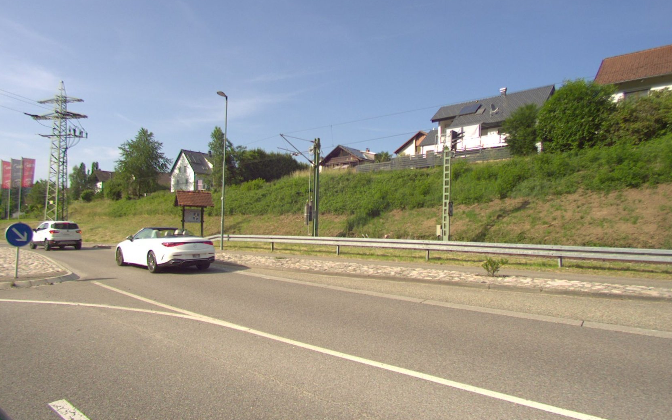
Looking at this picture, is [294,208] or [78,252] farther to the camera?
[294,208]

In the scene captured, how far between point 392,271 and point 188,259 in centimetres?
550

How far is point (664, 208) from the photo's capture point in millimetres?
19954

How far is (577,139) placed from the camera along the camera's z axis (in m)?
27.5

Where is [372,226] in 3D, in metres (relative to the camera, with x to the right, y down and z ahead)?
(2.74, 1.20, 30.47)

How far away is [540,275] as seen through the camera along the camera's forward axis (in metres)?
10.5

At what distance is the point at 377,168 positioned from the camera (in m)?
40.6

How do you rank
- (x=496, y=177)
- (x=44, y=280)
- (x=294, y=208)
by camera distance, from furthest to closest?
(x=294, y=208) > (x=496, y=177) > (x=44, y=280)

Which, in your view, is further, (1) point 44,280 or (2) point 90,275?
(2) point 90,275

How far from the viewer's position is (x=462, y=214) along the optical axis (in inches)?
1062

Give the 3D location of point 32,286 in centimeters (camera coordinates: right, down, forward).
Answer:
(-714, 175, 904)

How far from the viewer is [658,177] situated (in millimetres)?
21845

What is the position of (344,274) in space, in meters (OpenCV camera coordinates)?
(0.21, 1.72, 11.07)

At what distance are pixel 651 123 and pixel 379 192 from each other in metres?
17.9

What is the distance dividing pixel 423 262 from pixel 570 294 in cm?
589

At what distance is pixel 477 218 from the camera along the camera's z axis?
25.6 m

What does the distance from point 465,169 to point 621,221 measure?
12.2 m

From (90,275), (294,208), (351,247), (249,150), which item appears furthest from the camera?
(249,150)

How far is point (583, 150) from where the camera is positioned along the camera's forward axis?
2694 centimetres

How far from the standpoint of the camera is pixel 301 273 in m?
11.4

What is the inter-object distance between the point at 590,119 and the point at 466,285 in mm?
22978

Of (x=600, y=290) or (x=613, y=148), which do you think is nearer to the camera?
(x=600, y=290)

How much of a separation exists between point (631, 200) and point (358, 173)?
24.4m
